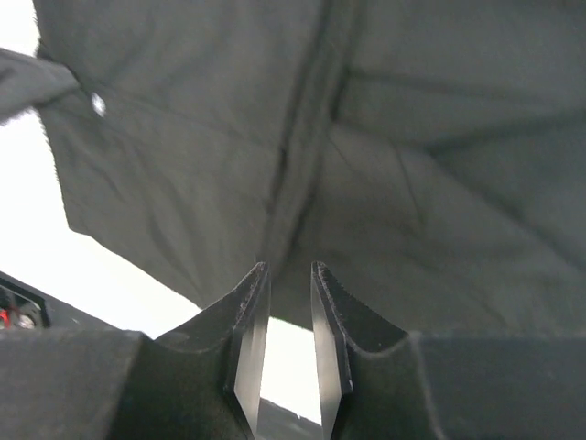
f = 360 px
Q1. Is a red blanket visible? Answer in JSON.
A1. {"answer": false}

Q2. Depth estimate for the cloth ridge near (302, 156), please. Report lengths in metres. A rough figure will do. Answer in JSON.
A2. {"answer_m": 0.21}

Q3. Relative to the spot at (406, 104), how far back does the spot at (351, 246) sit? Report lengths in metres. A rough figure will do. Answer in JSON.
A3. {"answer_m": 0.04}

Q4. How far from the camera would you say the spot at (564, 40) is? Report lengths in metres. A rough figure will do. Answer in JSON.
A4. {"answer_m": 0.15}

